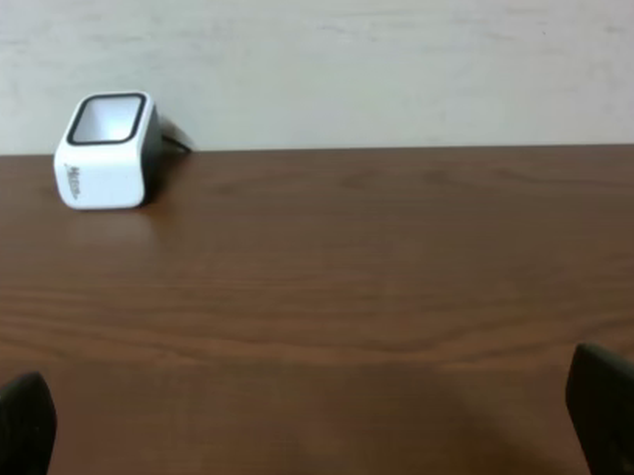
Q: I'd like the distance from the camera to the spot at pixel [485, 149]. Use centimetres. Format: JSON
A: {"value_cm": 58.7}
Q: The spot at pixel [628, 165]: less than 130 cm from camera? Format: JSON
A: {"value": true}
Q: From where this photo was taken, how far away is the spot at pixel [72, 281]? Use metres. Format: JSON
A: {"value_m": 0.399}
